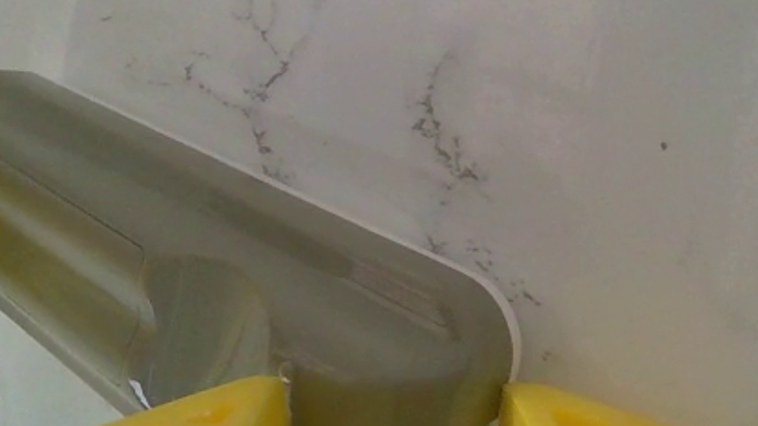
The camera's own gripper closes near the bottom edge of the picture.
> Could you tell me how far to the left or right the remote at pixel (263, 242) is from the fingers in m?
Left by 0.019 m
> If the hand keeps moving straight where it points, how far until the fingertips are level with the remote at pixel (263, 242) in m?
0.018 m
